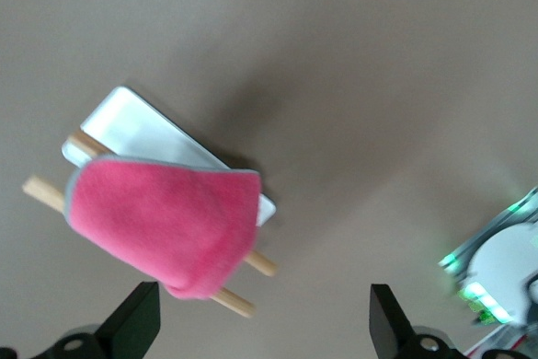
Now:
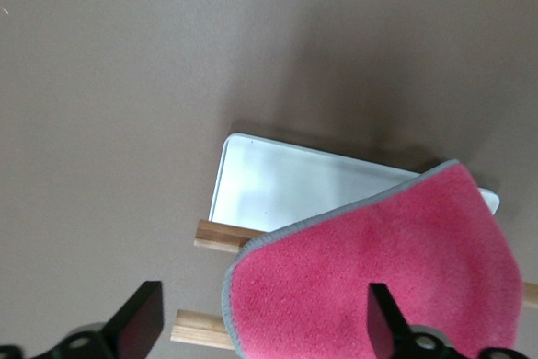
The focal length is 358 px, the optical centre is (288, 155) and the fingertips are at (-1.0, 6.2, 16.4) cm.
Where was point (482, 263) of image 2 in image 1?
[236, 228]
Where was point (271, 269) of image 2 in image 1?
[111, 176]
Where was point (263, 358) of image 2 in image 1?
[81, 224]
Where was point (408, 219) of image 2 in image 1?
[207, 188]
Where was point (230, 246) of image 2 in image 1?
[91, 151]
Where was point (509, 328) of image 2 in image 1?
[230, 264]
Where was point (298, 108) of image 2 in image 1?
[177, 92]
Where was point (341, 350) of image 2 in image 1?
[131, 237]
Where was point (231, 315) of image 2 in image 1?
[73, 190]
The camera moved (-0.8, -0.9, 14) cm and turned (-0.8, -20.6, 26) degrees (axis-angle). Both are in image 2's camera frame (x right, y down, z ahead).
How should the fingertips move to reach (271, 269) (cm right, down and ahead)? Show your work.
Match in image 1: (111, 176)
Lens distortion: small
Corrected for the turn = (111, 176) rotated by (0.8, 20.6, -26) degrees = (271, 211)
Parallax in y = 211 - 269 = -58 px
Pixels from centre = 211 - 155 = 56 px
Depth = (focal length * move down - pixels from centre * move ahead) / parallax = (358 * (-0.9) - 56 * 14) / (-58) = (-322.2 - 784) / (-58) = -1106.2 / (-58) = 19.1 cm
Right of the camera = (x - centre x) * depth / focal length = (271 - 288) * 19.1 / 358 = -0.9 cm
Down from the camera = (y - centre y) * depth / focal length = (269 - 155) * 19.1 / 358 = 6.1 cm
From the fingertips = (right, down, depth) - fingertips = (-0.9, 6.1, 19.1) - (-1.0, 6.2, 16.4) = (0.1, -0.1, 2.7) cm
Between the fingers? no
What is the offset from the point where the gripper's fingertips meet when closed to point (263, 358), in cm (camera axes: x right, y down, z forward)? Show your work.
Match in image 1: (81, 224)
Lens distortion: small
Corrected for the turn = (81, 224) rotated by (0.8, 20.6, -26) degrees = (268, 259)
Parallax in y = 259 - 358 = -99 px
Pixels from centre = 259 - 155 = 104 px
Depth = (focal length * move down - pixels from centre * move ahead) / parallax = (358 * (-0.9) - 104 * 14) / (-99) = (-322.2 - 1456) / (-99) = -1778.2 / (-99) = 18.0 cm
Right of the camera = (x - centre x) * depth / focal length = (263 - 288) * 18.0 / 358 = -1.3 cm
Down from the camera = (y - centre y) * depth / focal length = (358 - 155) * 18.0 / 358 = 10.2 cm
From the fingertips = (right, down, depth) - fingertips = (-1.3, 10.2, 18.0) - (-1.0, 6.2, 16.4) = (-0.3, 4.0, 1.6) cm
Between the fingers? no
